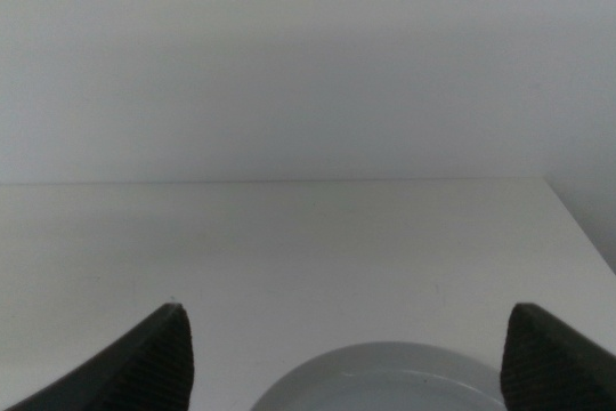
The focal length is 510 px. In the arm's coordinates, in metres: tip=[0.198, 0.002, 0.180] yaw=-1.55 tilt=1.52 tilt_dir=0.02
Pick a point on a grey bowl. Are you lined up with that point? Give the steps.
Grey bowl: pixel (374, 383)
Spot straight below the gripper: below the picture
Offset right in the picture ≈ 0.022 m
Offset up in the picture ≈ 0.173 m
Picture right, in the arm's axes = (cos(yaw), sin(yaw)) = (cos(-1.55), sin(-1.55)) = (0.021, -1.000)
Picture up, in the arm's axes = (-sin(yaw), cos(yaw)) = (1.000, 0.021)
Move = offset right × picture right + offset up × picture up = 0.022 × (0.021, -1.000) + 0.173 × (1.000, 0.021) = (0.173, -0.018) m
Target = tip + move = (0.198, 0.002) + (0.173, -0.018) = (0.371, -0.016) m
Distance to move = √(0.173² + (-0.018)²) = 0.174 m
Lined up (within 0.02 m)? 0.174 ≥ 0.02, so no
